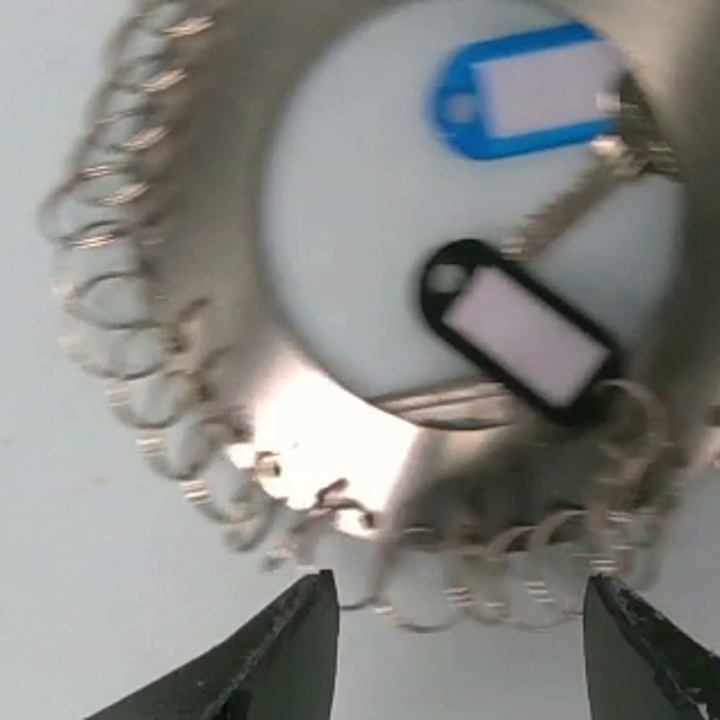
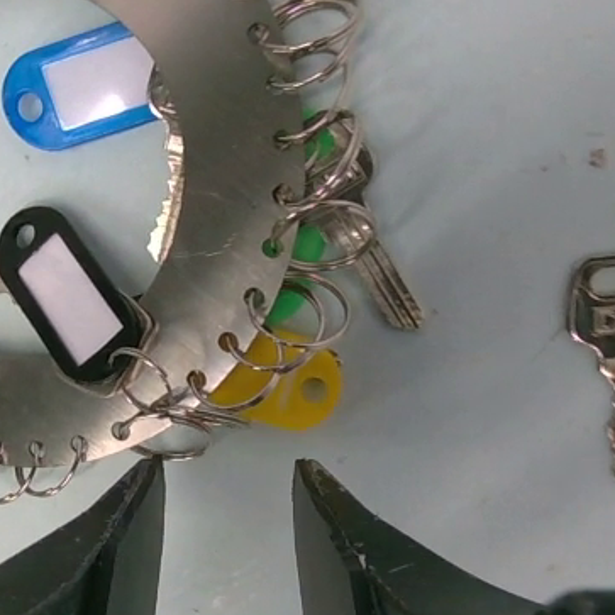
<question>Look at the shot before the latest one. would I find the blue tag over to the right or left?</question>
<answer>Right.</answer>
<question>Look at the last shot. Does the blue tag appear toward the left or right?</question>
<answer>Left.</answer>
